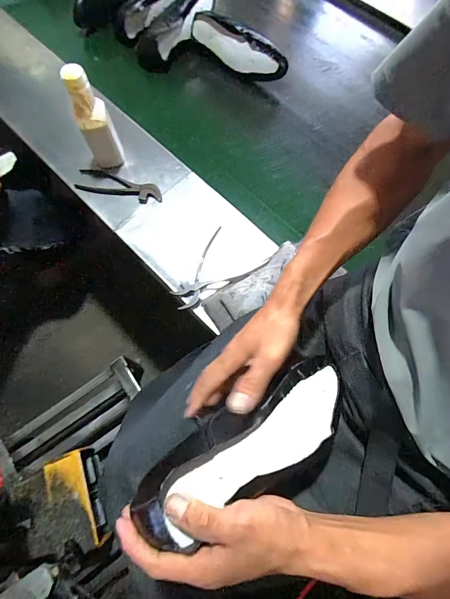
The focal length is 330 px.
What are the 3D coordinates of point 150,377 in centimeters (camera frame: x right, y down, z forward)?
(-29.4, 30.7, 128.9)

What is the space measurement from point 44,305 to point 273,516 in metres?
1.22

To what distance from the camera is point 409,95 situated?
0.29 meters

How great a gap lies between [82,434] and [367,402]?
942 millimetres

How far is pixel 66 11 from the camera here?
1.12 metres

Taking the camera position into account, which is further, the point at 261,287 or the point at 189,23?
the point at 189,23

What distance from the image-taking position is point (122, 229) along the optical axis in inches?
27.50

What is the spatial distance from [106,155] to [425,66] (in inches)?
26.93

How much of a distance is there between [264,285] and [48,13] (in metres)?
1.28

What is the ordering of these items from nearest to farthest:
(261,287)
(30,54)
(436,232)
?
(436,232), (261,287), (30,54)

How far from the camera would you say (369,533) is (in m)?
0.30

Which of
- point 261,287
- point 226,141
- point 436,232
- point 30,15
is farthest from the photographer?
point 30,15

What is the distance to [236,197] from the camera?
2.447ft

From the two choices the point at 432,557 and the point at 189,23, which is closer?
the point at 432,557

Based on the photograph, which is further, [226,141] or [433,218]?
[226,141]

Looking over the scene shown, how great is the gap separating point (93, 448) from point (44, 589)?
0.52m

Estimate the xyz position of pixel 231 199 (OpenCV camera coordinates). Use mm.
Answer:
(14, -226, 738)

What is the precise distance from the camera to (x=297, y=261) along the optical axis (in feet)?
1.21

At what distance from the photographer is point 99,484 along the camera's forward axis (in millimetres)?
897

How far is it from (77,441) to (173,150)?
0.90 m

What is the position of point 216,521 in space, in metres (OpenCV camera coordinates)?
(-0.007, 0.181, 0.267)

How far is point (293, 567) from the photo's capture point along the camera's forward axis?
0.898ft

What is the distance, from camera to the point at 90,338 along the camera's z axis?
141.3 cm
